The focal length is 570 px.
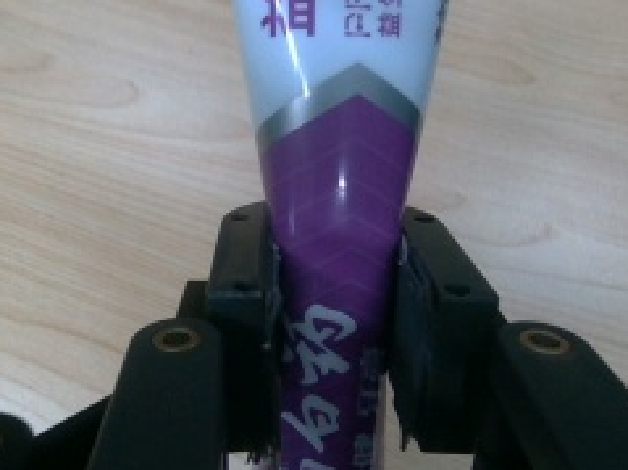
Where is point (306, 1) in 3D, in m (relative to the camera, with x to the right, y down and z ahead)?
(-0.001, -0.031, 0.076)

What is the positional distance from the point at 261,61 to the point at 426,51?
23 mm

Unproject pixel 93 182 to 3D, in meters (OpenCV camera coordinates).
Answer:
(-0.086, -0.021, 0.216)

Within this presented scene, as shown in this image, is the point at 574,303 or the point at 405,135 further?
the point at 574,303

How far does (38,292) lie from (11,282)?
1.1 cm

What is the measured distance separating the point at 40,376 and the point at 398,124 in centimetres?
17.3

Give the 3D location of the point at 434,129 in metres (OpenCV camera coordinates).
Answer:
(0.046, -0.041, 0.225)

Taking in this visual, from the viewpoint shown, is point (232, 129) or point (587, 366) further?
point (232, 129)

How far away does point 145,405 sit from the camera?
0.199 feet

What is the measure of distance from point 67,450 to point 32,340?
0.156 m

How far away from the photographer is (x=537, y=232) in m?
0.216

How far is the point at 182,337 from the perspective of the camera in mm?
74

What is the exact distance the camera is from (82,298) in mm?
205

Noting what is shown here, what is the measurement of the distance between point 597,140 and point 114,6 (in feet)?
0.664

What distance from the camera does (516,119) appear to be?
22.7cm

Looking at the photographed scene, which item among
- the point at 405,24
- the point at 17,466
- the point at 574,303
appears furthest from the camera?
the point at 574,303

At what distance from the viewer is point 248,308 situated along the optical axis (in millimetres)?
77

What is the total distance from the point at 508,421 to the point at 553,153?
0.175 metres

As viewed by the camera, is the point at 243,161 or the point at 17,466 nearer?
the point at 17,466

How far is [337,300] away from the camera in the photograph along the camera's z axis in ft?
0.289

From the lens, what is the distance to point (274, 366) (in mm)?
84

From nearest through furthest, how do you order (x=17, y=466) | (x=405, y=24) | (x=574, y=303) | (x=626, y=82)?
1. (x=17, y=466)
2. (x=405, y=24)
3. (x=574, y=303)
4. (x=626, y=82)

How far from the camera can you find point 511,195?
219 mm
